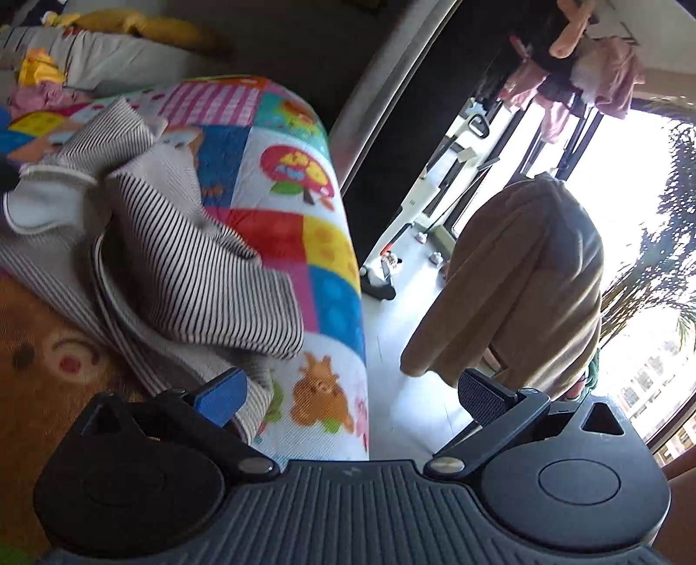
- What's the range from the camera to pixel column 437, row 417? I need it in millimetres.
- Depth: 1332 millimetres.
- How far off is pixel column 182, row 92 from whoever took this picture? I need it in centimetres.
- 48.4 centimetres.
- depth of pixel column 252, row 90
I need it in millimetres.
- Roughly 566 millimetres from the viewpoint.
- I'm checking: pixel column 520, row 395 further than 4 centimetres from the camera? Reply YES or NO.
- YES
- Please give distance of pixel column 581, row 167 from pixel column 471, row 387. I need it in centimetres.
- It's about 272.6 centimetres.
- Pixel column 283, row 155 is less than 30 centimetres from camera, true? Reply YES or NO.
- NO
